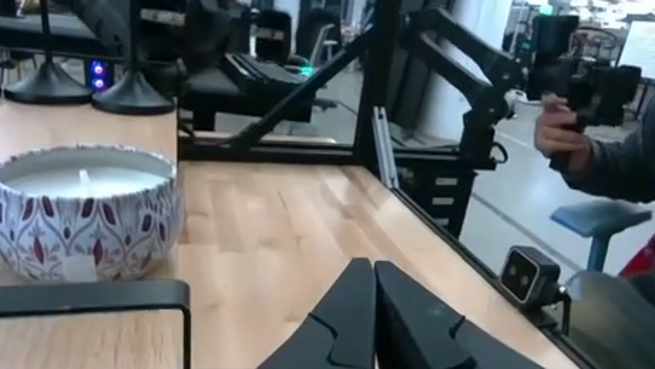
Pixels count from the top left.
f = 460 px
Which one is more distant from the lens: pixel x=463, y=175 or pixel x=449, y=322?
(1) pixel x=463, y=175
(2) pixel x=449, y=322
1
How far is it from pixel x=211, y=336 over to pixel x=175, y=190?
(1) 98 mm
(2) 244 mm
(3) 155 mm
3
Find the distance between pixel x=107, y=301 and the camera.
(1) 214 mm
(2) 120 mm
2
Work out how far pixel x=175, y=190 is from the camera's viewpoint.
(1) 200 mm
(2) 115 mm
1
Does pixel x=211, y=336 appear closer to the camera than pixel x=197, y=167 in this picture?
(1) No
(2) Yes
2
